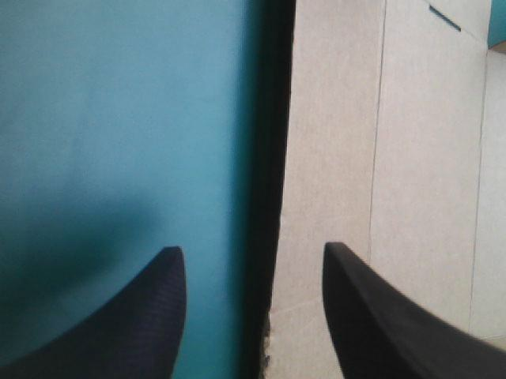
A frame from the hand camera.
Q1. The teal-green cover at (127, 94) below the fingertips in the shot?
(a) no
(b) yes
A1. a

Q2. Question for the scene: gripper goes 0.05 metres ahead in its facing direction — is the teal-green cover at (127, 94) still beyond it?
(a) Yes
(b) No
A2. b

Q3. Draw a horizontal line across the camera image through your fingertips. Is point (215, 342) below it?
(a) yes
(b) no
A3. a

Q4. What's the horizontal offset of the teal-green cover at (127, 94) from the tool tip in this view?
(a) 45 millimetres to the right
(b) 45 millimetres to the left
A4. b

